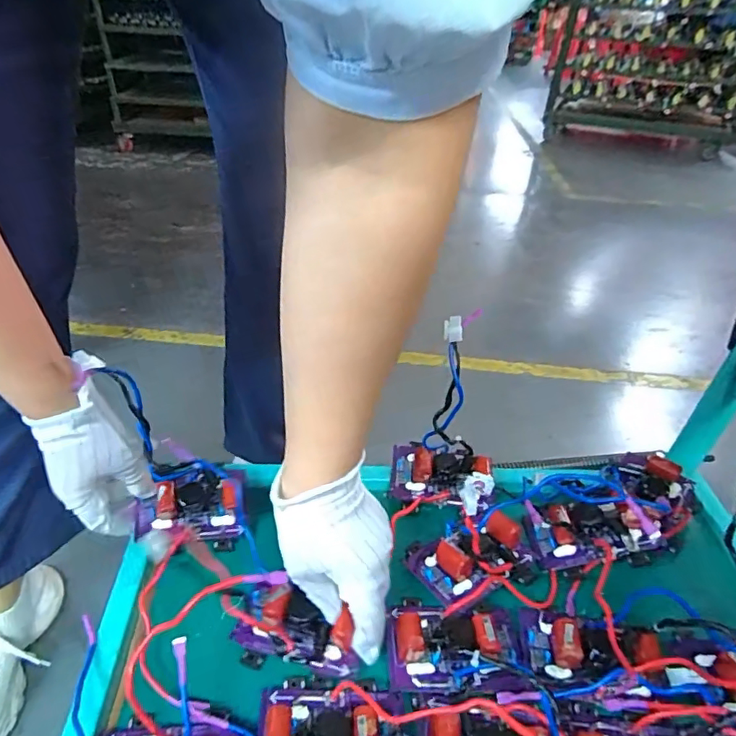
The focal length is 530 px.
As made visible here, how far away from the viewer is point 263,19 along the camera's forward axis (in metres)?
0.45

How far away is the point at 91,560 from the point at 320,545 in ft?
1.61

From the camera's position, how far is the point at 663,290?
175.2 cm

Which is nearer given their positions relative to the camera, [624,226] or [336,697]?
[336,697]

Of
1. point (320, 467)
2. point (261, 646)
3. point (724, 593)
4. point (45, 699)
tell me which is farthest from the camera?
point (45, 699)

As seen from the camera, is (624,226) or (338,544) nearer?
(338,544)

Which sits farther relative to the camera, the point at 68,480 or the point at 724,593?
the point at 724,593

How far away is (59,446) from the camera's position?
1.275ft

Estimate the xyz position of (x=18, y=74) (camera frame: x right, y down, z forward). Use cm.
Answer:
(-26.7, -22.0, 40.2)

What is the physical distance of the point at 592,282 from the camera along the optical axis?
1.93 m

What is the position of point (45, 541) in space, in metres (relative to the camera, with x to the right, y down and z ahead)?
(-0.354, 0.191, 0.529)

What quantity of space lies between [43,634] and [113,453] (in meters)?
0.36

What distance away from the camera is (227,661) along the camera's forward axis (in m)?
0.37

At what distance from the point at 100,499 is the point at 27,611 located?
27.7 cm

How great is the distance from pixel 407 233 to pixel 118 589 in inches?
13.64

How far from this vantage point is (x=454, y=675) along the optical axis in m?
0.36

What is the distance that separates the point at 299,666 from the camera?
0.36m

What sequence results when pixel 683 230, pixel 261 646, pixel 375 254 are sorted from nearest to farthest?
pixel 375 254 → pixel 261 646 → pixel 683 230

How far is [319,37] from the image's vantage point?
8.16 inches

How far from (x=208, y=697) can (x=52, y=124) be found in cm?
46.5

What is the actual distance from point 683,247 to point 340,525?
6.338 feet

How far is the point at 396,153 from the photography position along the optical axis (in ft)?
0.79

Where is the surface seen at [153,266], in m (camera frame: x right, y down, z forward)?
(-0.607, -0.275, 1.458)
